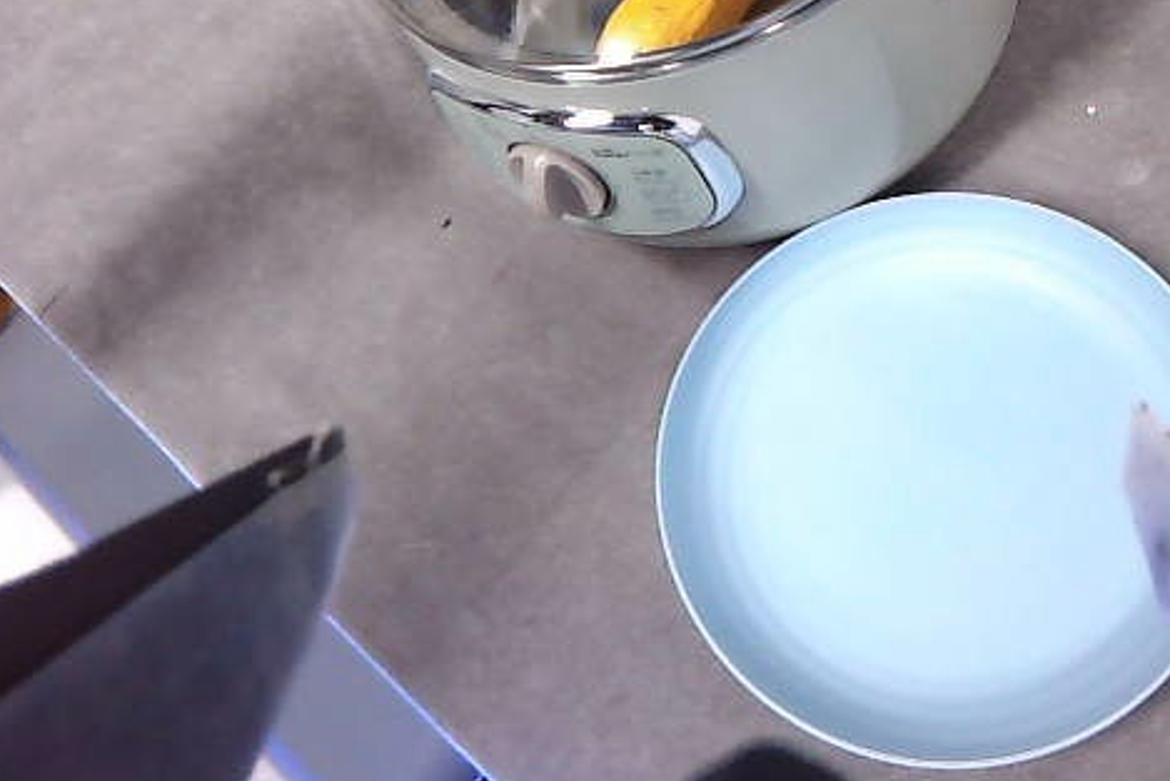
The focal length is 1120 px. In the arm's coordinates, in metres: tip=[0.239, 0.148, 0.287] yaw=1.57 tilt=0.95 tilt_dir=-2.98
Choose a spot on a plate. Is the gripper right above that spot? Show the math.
Plate: pixel (926, 537)
Spot straight below the gripper: (925, 768)
Offset right in the picture ≈ 0.007 m
Offset up in the picture ≈ 0.071 m
Picture right, in the arm's axes = (cos(yaw), sin(yaw)) = (cos(1.57), sin(1.57)) = (0.001, 1.000)
Picture up, in the arm's axes = (-sin(yaw), cos(yaw)) = (-1.000, 0.001)
Move = offset right × picture right + offset up × picture up = 0.007 × (0.001, 1.000) + 0.071 × (-1.000, 0.001) = (-0.071, 0.007) m
New position = tip + move = (0.239, 0.148) + (-0.071, 0.007) = (0.168, 0.155) m
Distance to move = √((-0.071)² + 0.007²) = 0.071 m
Lined up (within 0.02 m)? 0.071 ≥ 0.02, so no
